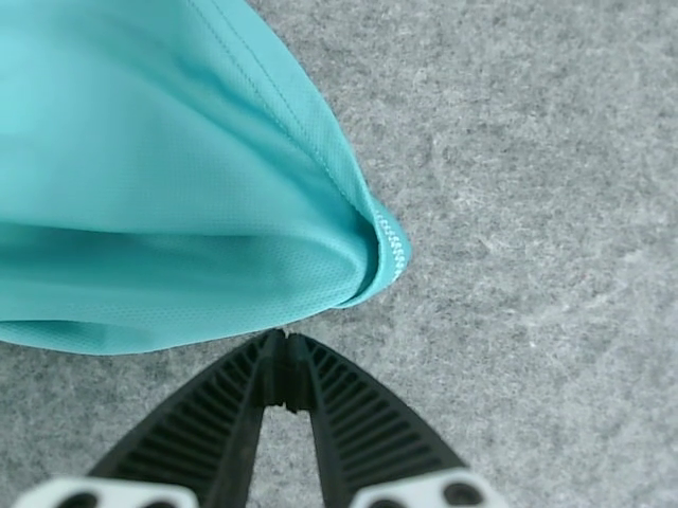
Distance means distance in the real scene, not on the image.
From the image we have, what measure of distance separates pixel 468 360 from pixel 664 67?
128 millimetres

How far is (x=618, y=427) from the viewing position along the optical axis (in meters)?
0.17

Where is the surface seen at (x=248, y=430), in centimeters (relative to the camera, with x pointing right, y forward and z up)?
(-1.7, 10.0, -3.7)

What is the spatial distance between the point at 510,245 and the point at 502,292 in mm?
17

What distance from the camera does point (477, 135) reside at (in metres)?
0.18

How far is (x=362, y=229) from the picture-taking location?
0.15m

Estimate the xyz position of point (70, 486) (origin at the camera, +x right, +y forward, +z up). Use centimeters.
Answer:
(-3.9, 7.2, -3.5)

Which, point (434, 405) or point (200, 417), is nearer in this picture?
point (200, 417)

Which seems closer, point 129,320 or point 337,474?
point 337,474

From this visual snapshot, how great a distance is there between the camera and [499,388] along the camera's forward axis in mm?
174

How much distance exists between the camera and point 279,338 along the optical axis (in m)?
0.12

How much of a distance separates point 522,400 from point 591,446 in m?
0.03

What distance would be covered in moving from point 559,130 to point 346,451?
143 millimetres

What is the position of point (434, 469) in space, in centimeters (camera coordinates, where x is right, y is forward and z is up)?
(1.7, 8.1, -3.7)

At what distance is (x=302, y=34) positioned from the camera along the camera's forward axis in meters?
0.18

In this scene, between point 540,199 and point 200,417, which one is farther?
point 540,199

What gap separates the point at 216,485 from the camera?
8.1 centimetres

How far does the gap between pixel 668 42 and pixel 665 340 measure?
10.8cm

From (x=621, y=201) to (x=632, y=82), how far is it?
4.4 cm

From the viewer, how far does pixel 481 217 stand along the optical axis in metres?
0.17

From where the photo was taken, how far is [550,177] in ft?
0.57
